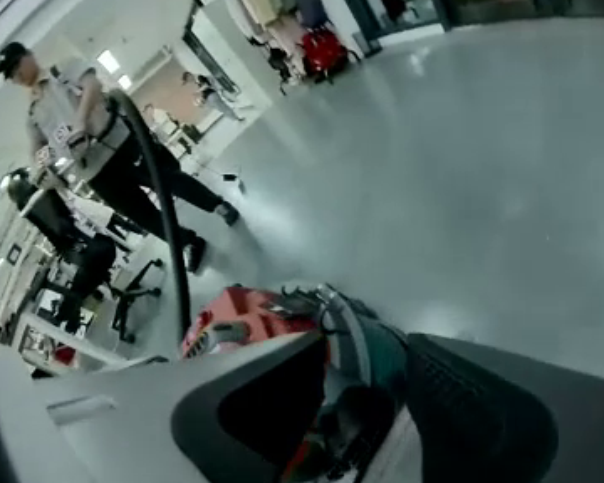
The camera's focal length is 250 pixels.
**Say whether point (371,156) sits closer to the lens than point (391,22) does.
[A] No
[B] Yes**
B

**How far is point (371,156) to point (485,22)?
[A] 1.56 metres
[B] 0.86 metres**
A

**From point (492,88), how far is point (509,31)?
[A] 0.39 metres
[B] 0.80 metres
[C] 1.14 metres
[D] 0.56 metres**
B

